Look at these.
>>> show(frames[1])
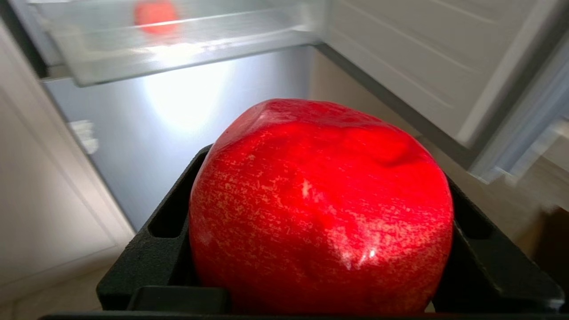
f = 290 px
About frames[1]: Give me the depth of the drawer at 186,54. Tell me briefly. That's 48.6 centimetres.
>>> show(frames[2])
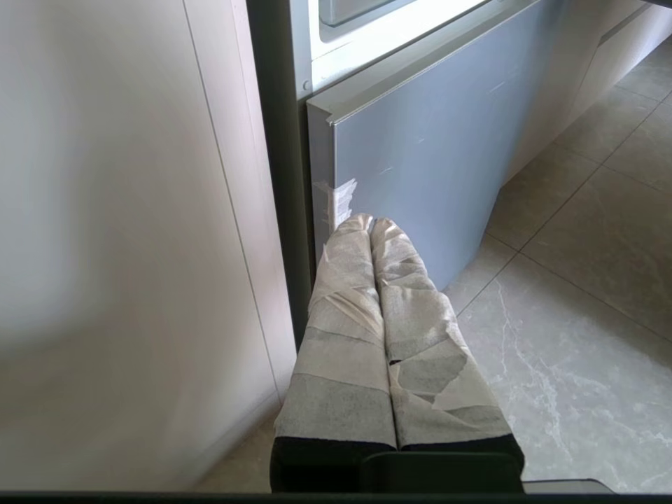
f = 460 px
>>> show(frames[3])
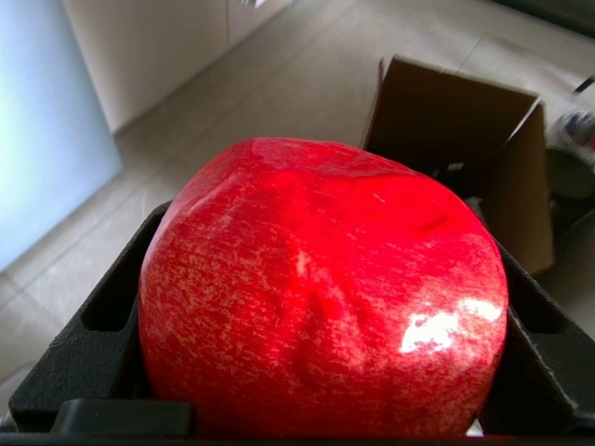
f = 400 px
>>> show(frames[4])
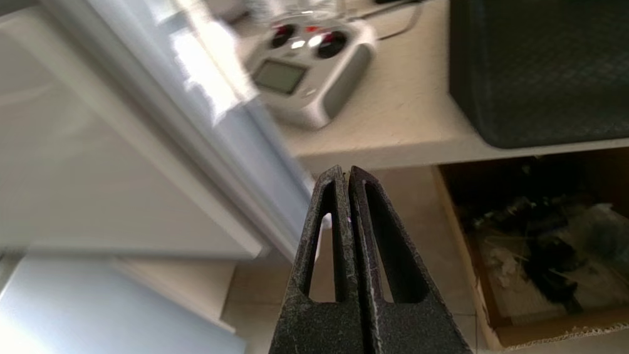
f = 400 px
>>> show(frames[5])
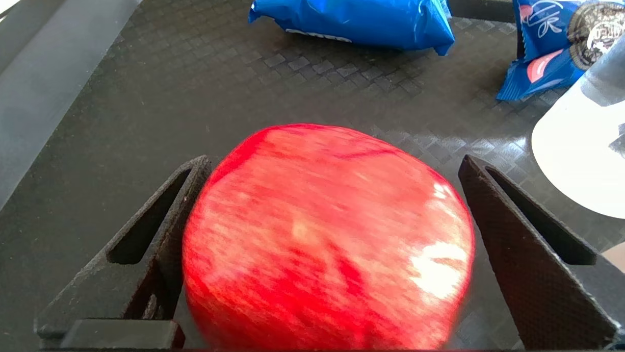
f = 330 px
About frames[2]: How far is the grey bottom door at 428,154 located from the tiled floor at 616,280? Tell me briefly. Straight line: 97.3 centimetres.
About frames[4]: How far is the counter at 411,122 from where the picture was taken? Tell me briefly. Estimated at 46.4 centimetres.
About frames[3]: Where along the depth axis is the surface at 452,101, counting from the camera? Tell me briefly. Depth: 117.0 centimetres.
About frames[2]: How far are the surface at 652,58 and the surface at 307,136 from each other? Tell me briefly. Roughly 242.6 centimetres in a straight line.
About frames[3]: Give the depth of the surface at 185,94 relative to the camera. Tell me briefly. The surface at 185,94 sits about 156.0 centimetres away.
